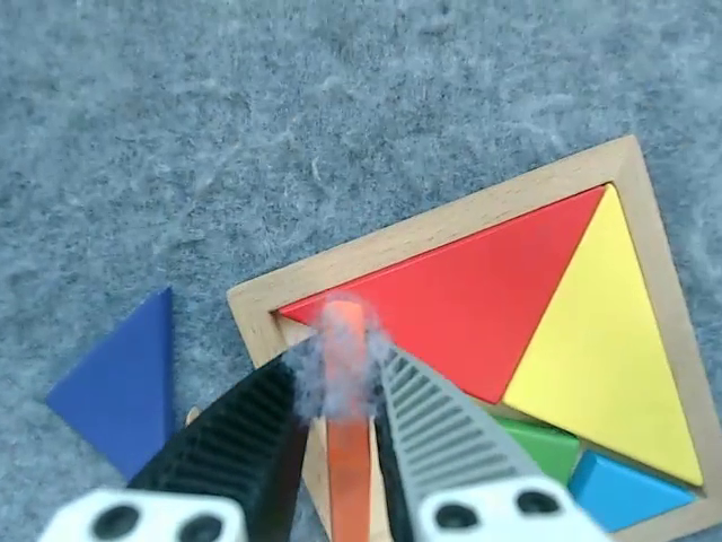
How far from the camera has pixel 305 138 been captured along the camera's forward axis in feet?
0.471

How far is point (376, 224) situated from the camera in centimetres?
14.7

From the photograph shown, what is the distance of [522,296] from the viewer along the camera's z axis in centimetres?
14.1

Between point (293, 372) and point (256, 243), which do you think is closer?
point (293, 372)

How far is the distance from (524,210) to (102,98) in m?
0.120

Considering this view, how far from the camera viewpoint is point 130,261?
0.484 feet

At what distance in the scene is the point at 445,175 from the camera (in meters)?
0.146

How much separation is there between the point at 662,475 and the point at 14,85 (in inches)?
8.57

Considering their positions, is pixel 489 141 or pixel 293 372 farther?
pixel 489 141

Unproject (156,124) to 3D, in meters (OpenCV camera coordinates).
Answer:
(-0.057, -0.041, 0.143)

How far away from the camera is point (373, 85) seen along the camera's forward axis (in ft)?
0.465

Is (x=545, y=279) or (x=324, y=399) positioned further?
(x=545, y=279)

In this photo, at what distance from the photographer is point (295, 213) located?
147mm

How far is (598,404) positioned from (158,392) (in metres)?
0.125

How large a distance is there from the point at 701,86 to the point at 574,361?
0.278ft

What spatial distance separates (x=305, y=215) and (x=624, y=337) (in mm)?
97

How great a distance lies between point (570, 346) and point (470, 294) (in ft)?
0.105

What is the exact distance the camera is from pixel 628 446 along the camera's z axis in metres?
0.148

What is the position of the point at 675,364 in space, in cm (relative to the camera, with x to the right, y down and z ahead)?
(9.0, 2.6, 14.5)

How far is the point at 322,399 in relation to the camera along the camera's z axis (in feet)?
0.364

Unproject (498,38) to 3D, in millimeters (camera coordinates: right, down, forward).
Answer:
(38, -64, 141)
